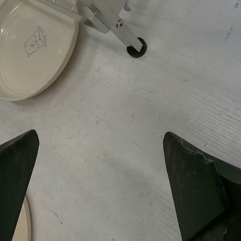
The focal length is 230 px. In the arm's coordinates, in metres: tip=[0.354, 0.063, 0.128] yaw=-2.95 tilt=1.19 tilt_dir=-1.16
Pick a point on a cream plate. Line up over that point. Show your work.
Cream plate: pixel (29, 39)
Spot straight below the gripper: (155, 151)
Offset right in the image: about -0.200 m
Offset up in the image: about 0.183 m
Image right, in the arm's axes = (cos(yaw), sin(yaw)) = (cos(-2.95), sin(-2.95)) = (-0.982, -0.190)
Image up, in the arm's axes = (-sin(yaw), cos(yaw)) = (0.190, -0.982)
Move = offset right * image right + offset up * image up = -0.200 * (-0.982, -0.190) + 0.183 * (0.190, -0.982) = (0.231, -0.142) m
Goal = tip + move = (0.354, 0.063) + (0.231, -0.142) = (0.585, -0.079) m
Length of the move = sqrt(0.231^2 + (-0.142)^2) = 0.271 m
Lined up already (within 0.02 m)? 0.271 >= 0.02, so no
